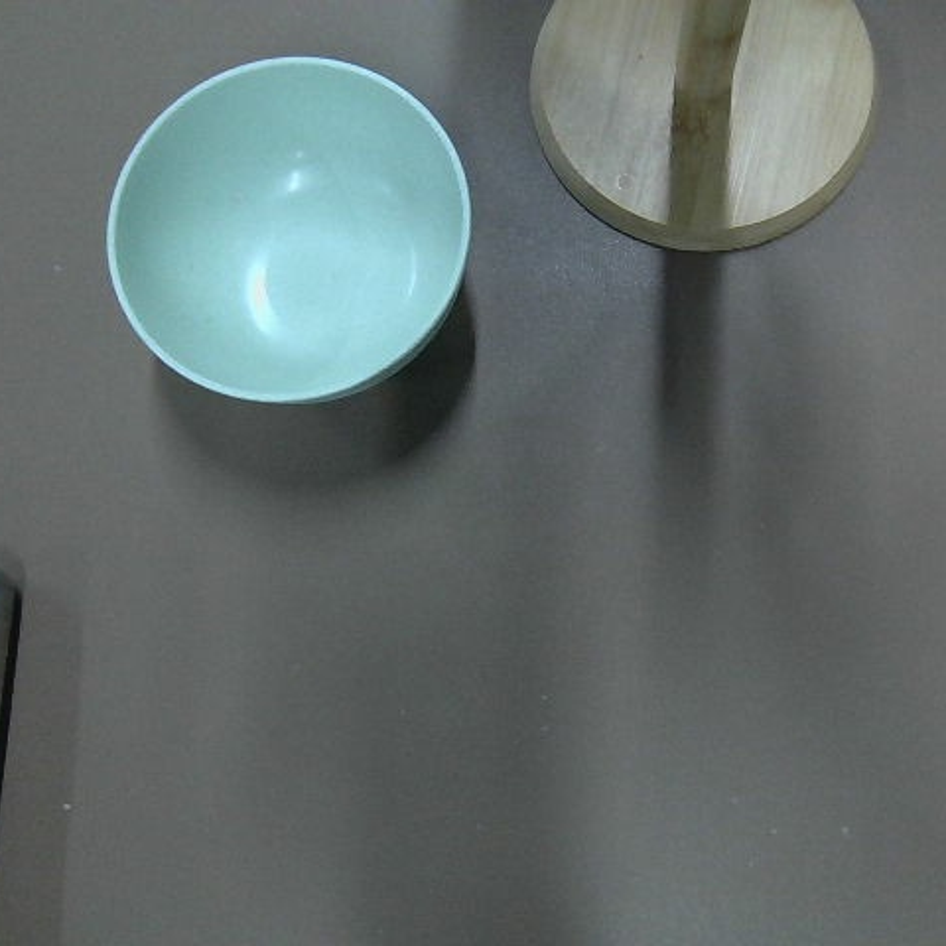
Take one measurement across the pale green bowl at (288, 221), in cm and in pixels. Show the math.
Actual size ≈ 13.2 cm
Edge pixels: (109, 229), (468, 229)
Size in the image = 468 - 109 = 359 px
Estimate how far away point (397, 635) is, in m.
0.36
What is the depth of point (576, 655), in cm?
36.1
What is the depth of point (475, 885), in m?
0.35
